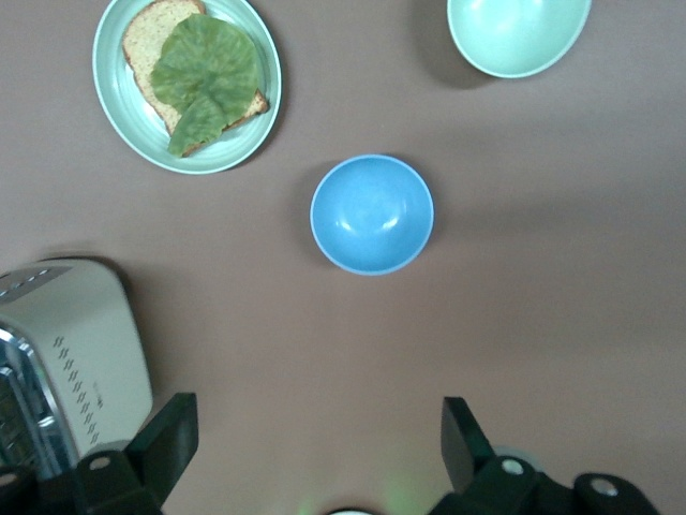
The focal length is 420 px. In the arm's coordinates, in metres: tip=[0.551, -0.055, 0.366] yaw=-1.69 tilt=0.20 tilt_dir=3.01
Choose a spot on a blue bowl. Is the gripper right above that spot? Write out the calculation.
Blue bowl: pixel (372, 204)
Spot straight below the gripper: (338, 230)
Offset right in the picture ≈ 0.041 m
Offset up in the picture ≈ 0.029 m
Picture right, in the arm's axes = (cos(yaw), sin(yaw)) = (cos(-1.69), sin(-1.69)) = (-0.119, -0.993)
Picture up, in the arm's axes = (-sin(yaw), cos(yaw)) = (0.993, -0.119)
Move = offset right * picture right + offset up * picture up = 0.041 * (-0.119, -0.993) + 0.029 * (0.993, -0.119) = (0.024, -0.044) m
New position = tip + move = (0.551, -0.055) + (0.024, -0.044) = (0.575, -0.099) m
Length of the move = sqrt(0.024^2 + (-0.044)^2) = 0.050 m
Lined up (within 0.02 m)? 0.050 >= 0.02, so no
